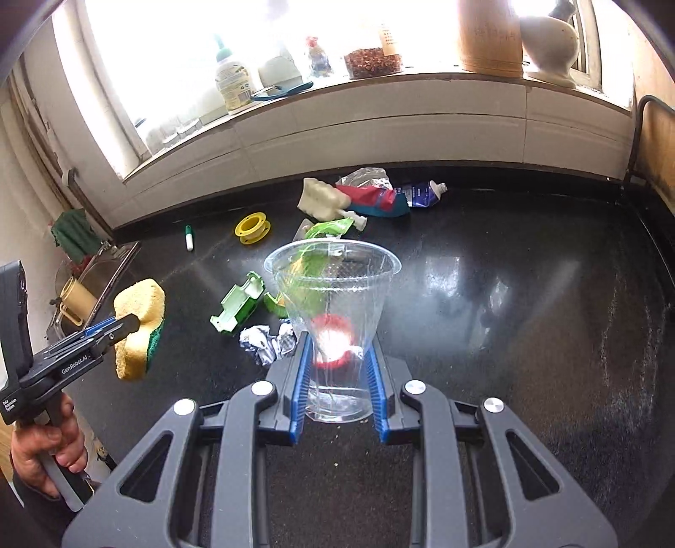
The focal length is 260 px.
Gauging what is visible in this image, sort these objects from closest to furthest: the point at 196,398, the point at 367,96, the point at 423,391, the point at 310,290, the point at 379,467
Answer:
1. the point at 423,391
2. the point at 310,290
3. the point at 379,467
4. the point at 196,398
5. the point at 367,96

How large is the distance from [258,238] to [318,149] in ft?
0.551

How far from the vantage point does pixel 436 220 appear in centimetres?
31.4

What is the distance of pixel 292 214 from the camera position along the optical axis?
407 millimetres

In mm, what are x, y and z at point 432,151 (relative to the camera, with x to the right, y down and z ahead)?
(134, -180, 324)

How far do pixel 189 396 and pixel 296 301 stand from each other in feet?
0.804

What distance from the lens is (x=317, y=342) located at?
0.336 feet

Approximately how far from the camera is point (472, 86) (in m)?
0.230

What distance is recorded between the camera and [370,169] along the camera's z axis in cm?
35.1

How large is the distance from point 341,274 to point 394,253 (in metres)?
0.177

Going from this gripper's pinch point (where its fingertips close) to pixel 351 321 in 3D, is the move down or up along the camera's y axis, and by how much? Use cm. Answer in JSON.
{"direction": "up", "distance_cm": 1.9}

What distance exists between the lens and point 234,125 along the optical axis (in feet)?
1.153

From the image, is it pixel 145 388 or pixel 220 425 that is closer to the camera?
pixel 220 425

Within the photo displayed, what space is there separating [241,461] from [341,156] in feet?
1.300

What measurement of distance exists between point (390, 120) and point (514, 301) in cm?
27.5

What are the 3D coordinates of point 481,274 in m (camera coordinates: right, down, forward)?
(0.152, -0.002, 0.246)

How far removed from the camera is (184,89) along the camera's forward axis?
14.32 inches

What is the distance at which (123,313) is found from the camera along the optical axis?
0.194 m

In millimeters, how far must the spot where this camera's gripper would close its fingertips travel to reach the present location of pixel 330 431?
112

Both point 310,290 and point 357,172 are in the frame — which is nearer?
point 310,290

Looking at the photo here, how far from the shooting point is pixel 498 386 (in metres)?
0.173

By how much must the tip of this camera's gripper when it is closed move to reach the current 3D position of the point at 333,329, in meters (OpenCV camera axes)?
(-0.003, -0.016, -0.030)

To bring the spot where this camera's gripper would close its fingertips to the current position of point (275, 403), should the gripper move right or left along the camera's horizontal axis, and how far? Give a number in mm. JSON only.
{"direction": "left", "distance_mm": 21}

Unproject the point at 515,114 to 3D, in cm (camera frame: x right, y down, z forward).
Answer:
(23.7, -21.8, 23.6)

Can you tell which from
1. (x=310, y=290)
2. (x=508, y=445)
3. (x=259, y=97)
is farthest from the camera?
(x=259, y=97)

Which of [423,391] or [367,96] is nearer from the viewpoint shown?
[423,391]

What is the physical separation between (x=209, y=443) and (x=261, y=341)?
0.164 meters
